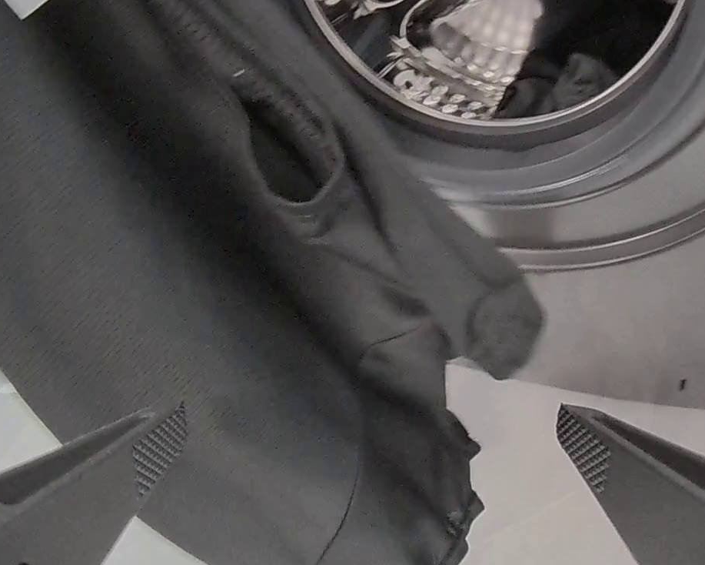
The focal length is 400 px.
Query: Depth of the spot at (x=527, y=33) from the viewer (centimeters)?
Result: 40.9 centimeters
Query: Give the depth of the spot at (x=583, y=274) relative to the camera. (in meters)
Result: 0.277 meters
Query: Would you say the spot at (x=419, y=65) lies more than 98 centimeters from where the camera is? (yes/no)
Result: No
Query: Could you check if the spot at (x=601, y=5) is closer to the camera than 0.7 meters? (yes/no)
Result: Yes
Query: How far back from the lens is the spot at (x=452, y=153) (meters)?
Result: 0.301 meters
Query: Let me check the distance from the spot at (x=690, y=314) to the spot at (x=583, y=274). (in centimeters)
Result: 8.4 centimeters
